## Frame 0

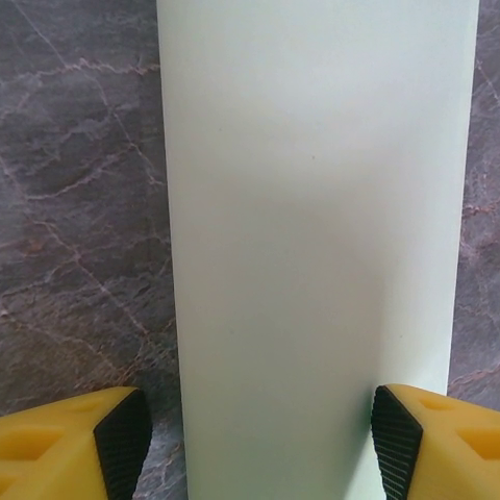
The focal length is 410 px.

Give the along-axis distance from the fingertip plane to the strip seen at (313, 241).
About 1.6 centimetres.
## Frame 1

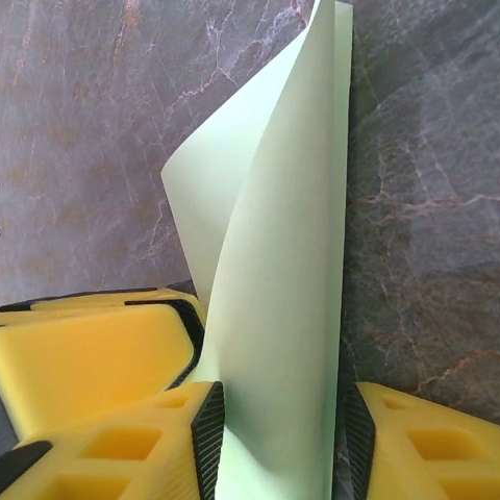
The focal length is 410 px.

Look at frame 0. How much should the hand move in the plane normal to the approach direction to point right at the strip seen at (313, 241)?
Right 1.3 centimetres, up 3.3 centimetres.
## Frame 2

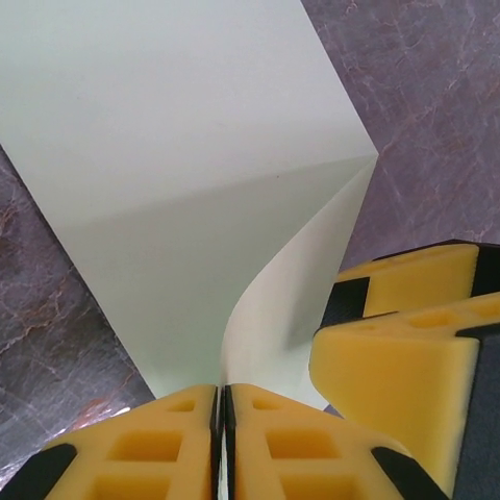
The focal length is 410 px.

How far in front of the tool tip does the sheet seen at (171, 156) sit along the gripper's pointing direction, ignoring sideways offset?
About 6.7 centimetres.
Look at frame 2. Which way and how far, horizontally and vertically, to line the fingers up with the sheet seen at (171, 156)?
Left 1.8 centimetres, up 4.1 centimetres.
